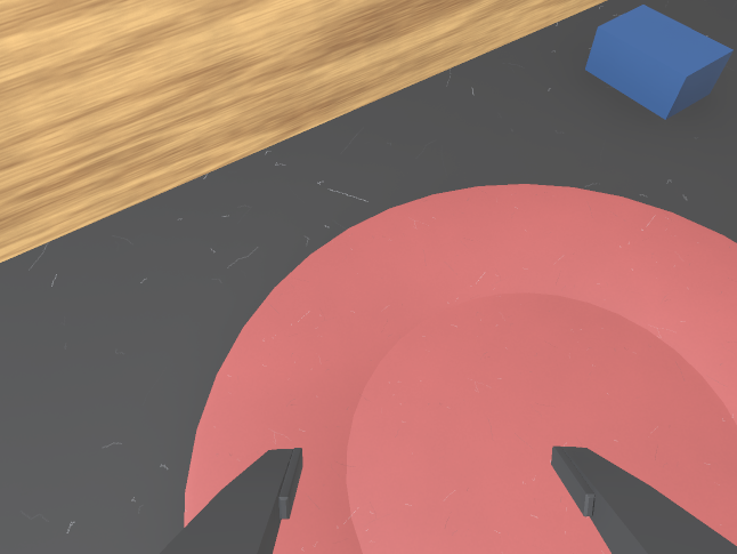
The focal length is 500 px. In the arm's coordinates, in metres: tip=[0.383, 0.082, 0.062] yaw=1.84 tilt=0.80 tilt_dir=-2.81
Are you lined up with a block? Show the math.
Block: at (656, 61)
Going straight down, the gripper lands at: (425, 497)
Offset right in the image: about 0.122 m
Offset up in the image: about 0.193 m
Image right, in the arm's axes = (cos(yaw), sin(yaw)) = (cos(1.84), sin(1.84)) = (-0.266, 0.964)
Image up, in the arm's axes = (-sin(yaw), cos(yaw)) = (-0.964, -0.266)
Move = offset right * image right + offset up * image up = 0.122 * (-0.266, 0.964) + 0.193 * (-0.964, -0.266) = (-0.219, 0.066) m
New position = tip + move = (0.383, 0.082) + (-0.219, 0.066) = (0.164, 0.148) m
Length of the move = sqrt((-0.219)^2 + 0.066^2) = 0.229 m
Lined up (within 0.02 m)? 0.229 >= 0.02, so no
